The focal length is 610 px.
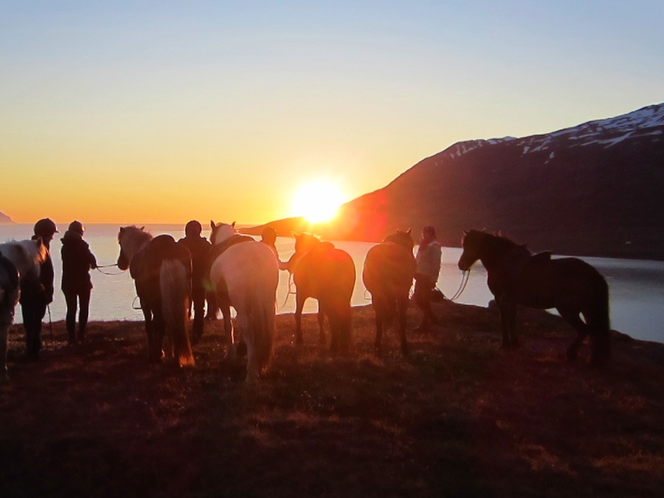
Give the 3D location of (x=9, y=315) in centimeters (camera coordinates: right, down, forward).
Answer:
(-584, 122, 1042)

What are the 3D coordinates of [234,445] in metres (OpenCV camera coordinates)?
(-1.23, 2.45, 7.49)

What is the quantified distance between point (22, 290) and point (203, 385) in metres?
4.64

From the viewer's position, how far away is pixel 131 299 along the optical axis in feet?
138

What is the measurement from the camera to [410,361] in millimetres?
12784

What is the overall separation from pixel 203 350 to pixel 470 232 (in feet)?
22.2

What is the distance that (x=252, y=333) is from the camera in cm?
1057

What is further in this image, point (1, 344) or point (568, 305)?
point (568, 305)

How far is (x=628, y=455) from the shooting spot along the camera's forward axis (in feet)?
26.9

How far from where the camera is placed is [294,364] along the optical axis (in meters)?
12.0

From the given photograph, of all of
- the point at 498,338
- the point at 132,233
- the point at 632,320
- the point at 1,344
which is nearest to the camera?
the point at 1,344

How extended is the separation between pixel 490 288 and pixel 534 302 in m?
1.22

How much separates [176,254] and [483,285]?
4819 cm

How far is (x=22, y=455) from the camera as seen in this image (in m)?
7.01

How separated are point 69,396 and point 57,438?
6.77 ft

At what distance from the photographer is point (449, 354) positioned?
1369cm

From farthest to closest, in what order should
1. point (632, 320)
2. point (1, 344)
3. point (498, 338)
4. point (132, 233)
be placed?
point (632, 320) > point (498, 338) > point (132, 233) > point (1, 344)

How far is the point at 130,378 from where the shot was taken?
1070 centimetres

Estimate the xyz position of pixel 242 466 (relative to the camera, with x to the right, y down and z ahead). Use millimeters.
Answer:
(-1047, 2525, 6975)

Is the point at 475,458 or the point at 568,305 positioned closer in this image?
the point at 475,458

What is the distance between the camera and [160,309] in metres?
11.7

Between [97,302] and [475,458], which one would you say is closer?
[475,458]

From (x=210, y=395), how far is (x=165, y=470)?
2722 mm
